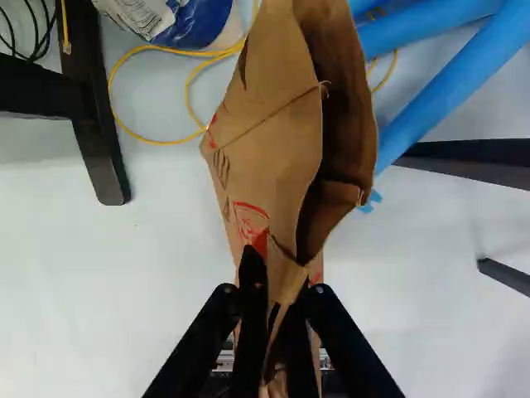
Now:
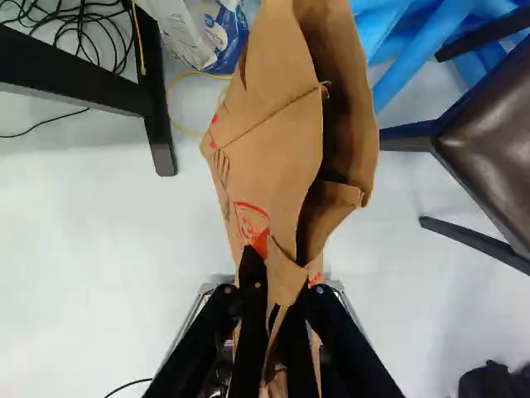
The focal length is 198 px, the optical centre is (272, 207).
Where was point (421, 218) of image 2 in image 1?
[480, 261]
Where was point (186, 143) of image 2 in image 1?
[140, 154]
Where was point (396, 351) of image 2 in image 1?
out of view
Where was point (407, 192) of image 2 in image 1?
[464, 226]
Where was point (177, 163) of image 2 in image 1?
[129, 185]
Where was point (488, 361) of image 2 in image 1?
out of view
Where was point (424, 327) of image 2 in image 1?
[466, 390]
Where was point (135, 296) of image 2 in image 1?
[88, 357]
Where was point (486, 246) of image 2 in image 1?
out of view
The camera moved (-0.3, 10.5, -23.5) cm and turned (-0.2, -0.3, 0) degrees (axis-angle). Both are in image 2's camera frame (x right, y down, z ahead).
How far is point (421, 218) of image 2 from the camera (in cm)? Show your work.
Match in image 1: (480, 261)
Lens distortion: too large to triangulate
Depth ~ 76.4 cm
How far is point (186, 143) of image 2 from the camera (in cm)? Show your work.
Match in image 1: (140, 154)
Lens distortion: small
Without the rotation = (140, 154) rotated by (0.2, 0.3, 0) degrees = (141, 153)
Shift in x = 141 - 186 = -45 px
Pixels from centre = 141 - 272 = -131 px
Depth = (focal length * move right - pixels from centre * move ahead) / shift = (198 * (-0.3) - (-131) * (-23.5)) / (-45) = (-59.4 - 3078.5) / (-45) = -3137.9 / (-45) = 69.7 cm
